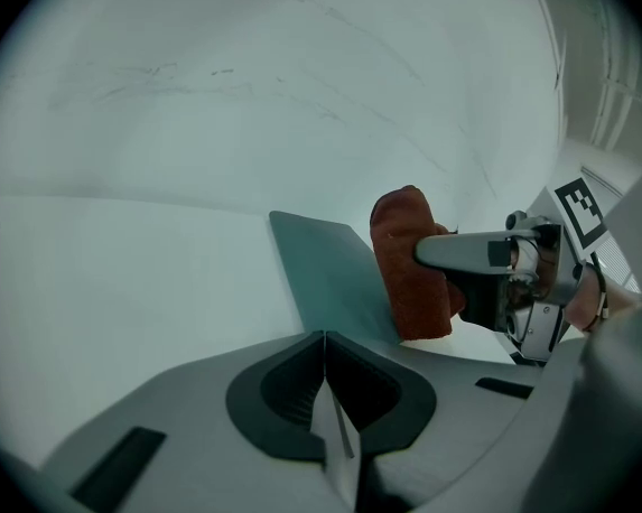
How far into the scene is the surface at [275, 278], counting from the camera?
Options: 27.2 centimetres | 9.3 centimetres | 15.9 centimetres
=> 15.9 centimetres
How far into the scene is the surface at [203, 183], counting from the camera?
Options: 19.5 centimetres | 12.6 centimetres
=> 19.5 centimetres
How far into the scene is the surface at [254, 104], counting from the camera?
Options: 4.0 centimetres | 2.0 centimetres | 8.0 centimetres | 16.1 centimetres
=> 16.1 centimetres
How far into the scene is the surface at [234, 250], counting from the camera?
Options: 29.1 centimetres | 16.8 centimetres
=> 16.8 centimetres
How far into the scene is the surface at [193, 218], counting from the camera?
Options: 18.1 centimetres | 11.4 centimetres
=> 18.1 centimetres
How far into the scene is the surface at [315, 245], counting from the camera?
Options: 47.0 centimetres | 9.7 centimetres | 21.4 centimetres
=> 21.4 centimetres
